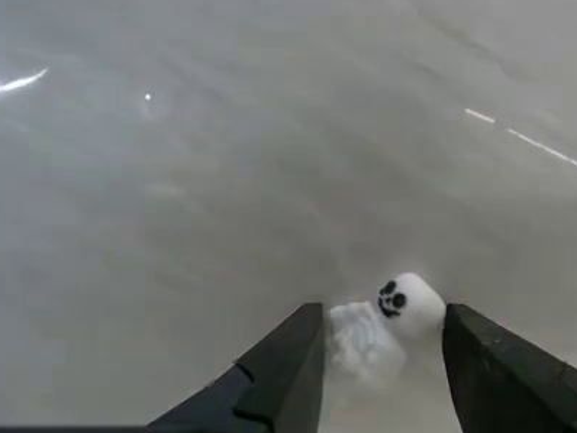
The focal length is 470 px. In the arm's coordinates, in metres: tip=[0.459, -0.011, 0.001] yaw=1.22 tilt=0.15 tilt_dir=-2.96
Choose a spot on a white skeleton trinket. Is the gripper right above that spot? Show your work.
White skeleton trinket: pixel (384, 325)
Spot straight below the gripper: (396, 333)
Gap right in the image ≈ -0.003 m
Gap up in the image ≈ 0.002 m
Image right, in the arm's axes = (cos(yaw), sin(yaw)) = (cos(1.22), sin(1.22)) = (0.344, 0.939)
Image up, in the arm's axes = (-sin(yaw), cos(yaw)) = (-0.939, 0.344)
Move = gap right × image right + gap up × image up = -0.003 × (0.344, 0.939) + 0.002 × (-0.939, 0.344) = (-0.003, -0.002) m
Target = tip + move = (0.459, -0.011) + (-0.003, -0.002) = (0.456, -0.013) m
Length of the move = √((-0.003)² + (-0.002)²) = 0.004 m
Lined up (within 0.02 m)? 0.004 < 0.02, so yes
